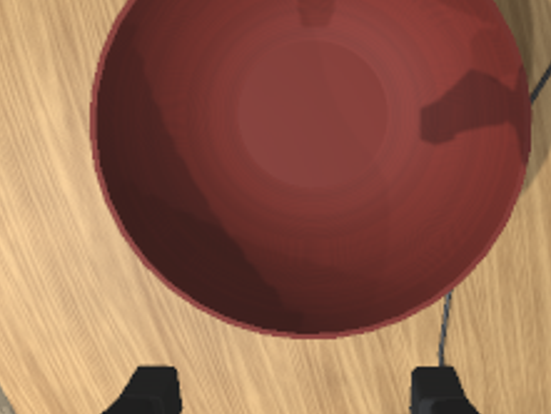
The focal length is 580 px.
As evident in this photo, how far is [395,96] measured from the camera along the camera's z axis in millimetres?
278

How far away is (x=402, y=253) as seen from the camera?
0.273 metres

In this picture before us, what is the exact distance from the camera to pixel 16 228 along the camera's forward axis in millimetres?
326

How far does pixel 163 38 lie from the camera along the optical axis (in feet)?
0.829

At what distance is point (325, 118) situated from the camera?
11.28 inches

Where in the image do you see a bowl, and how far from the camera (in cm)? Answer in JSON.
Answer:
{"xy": [310, 123], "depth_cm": 28.8}

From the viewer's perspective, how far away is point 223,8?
0.850 feet

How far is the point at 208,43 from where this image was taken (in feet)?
0.885

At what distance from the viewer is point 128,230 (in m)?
0.250
